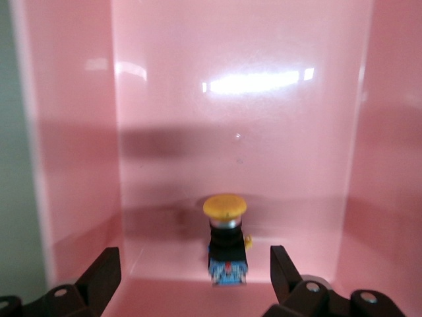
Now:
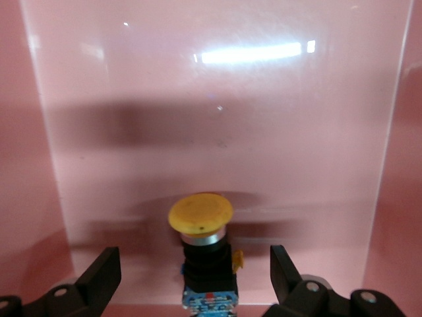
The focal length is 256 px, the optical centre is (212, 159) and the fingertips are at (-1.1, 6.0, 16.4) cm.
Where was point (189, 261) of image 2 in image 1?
[214, 239]
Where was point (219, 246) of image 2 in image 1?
[236, 230]
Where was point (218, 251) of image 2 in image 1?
[235, 234]
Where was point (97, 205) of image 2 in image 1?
[149, 200]
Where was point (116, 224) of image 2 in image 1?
[162, 213]
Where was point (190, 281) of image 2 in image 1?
[214, 254]
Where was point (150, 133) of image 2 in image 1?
[190, 151]
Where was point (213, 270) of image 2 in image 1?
[231, 247]
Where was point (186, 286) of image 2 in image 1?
[211, 258]
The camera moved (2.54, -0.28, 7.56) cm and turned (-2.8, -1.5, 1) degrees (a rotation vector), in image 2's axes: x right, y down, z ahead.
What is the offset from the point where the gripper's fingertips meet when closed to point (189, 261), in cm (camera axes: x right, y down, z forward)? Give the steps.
Same point in image 1: (214, 239)
Lens distortion: small
Corrected for the turn = (214, 239) rotated by (2.8, 1.5, -1) degrees = (222, 225)
Parallax in y = 225 − 261 = -36 px
Pixels from centre = 225 − 159 = 66 px
Depth = (focal length × move down − pixels from centre × move ahead) ÷ parallax = (256 × (-0.28) − 66 × 7.56) ÷ (-36) = (-71.68 − 498.96) ÷ (-36) = -570.64 ÷ (-36) = 15.9 cm
Right of the camera = (x − centre x) × depth ÷ focal length = (189 − 212) × 15.9 ÷ 256 = -1.4 cm
Down from the camera = (y − centre y) × depth ÷ focal length = (261 − 159) × 15.9 ÷ 256 = 6.3 cm
From the fingertips = (right, down, depth) − fingertips = (-1.4, 6.3, 15.9) − (-1.1, 6.0, 16.4) = (-0.3, 0.3, -0.5) cm
Between the fingers? yes
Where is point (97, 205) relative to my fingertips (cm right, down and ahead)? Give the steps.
Same point in image 1: (149, 200)
Lens distortion: small
Corrected for the turn = (149, 200) rotated by (2.8, 1.5, -1) degrees = (157, 188)
Parallax in x = 157 − 97 = 60 px
Pixels from centre = 157 − 212 = -55 px
Depth = (focal length × move right − pixels from centre × move ahead) ÷ parallax = (256 × 2.54 − (-55) × 7.56) ÷ 60 = (650.24 − (-415.8)) ÷ 60 = 1066.04 ÷ 60 = 17.8 cm
Right of the camera = (x − centre x) × depth ÷ focal length = (97 − 212) × 17.8 ÷ 256 = -8.0 cm
Down from the camera = (y − centre y) × depth ÷ focal length = (205 − 159) × 17.8 ÷ 256 = 3.2 cm
From the fingertips = (right, down, depth) − fingertips = (-8.0, 3.2, 17.8) − (-1.1, 6.0, 16.4) = (-6.9, -2.8, 1.4) cm
Between the fingers? no
